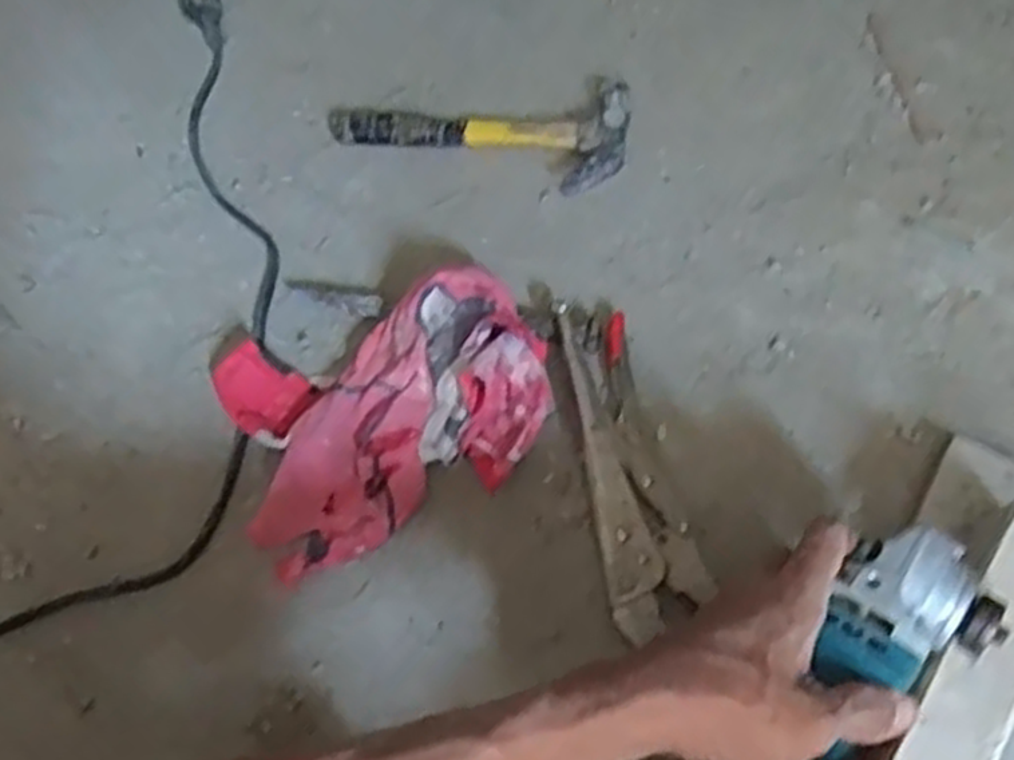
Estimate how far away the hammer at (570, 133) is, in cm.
75.4
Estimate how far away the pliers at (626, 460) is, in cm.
59.8
